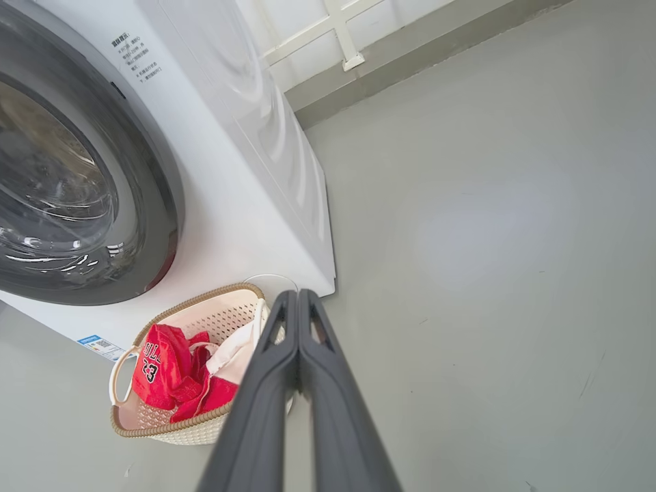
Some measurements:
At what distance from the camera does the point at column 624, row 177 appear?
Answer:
I'd estimate 56.6 cm.
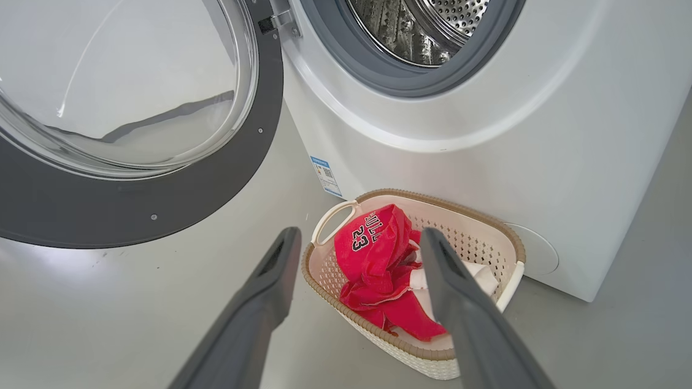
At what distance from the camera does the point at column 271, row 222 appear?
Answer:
I'd estimate 82.7 cm.
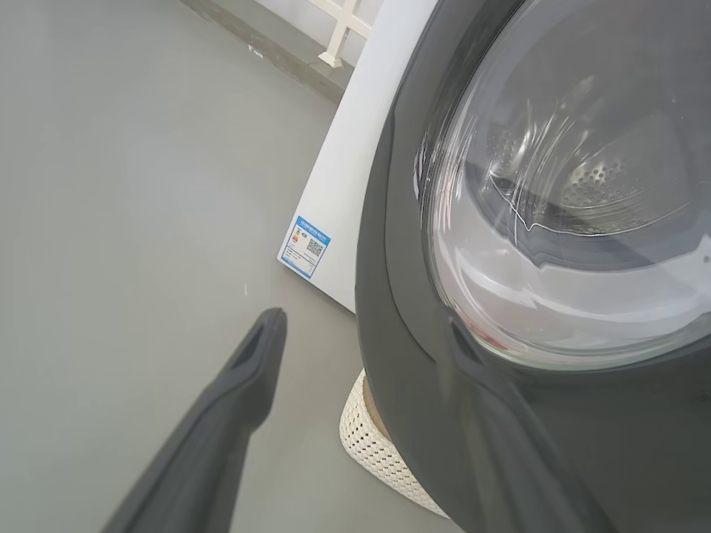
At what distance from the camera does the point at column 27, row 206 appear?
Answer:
I'd estimate 58.9 cm.
